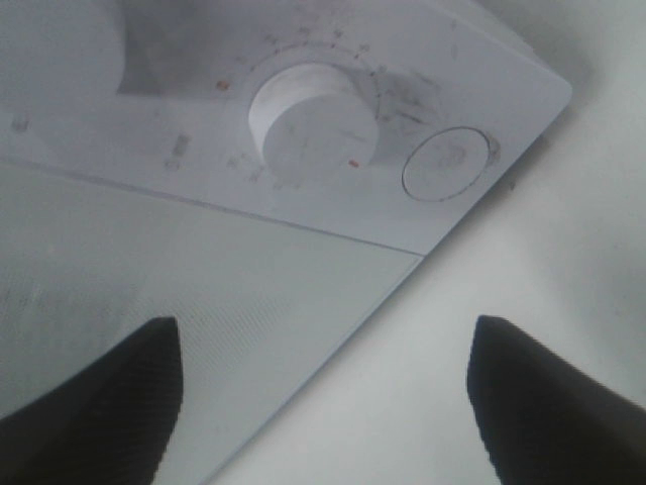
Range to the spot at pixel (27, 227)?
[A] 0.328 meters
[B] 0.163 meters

B

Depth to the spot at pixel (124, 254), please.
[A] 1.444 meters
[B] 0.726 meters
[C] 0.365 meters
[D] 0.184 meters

D

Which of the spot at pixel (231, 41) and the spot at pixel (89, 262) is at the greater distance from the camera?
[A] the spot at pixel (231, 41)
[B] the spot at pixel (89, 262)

B

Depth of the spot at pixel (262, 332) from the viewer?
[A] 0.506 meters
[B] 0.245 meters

B

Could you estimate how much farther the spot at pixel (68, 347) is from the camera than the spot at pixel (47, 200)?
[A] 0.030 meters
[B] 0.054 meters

B

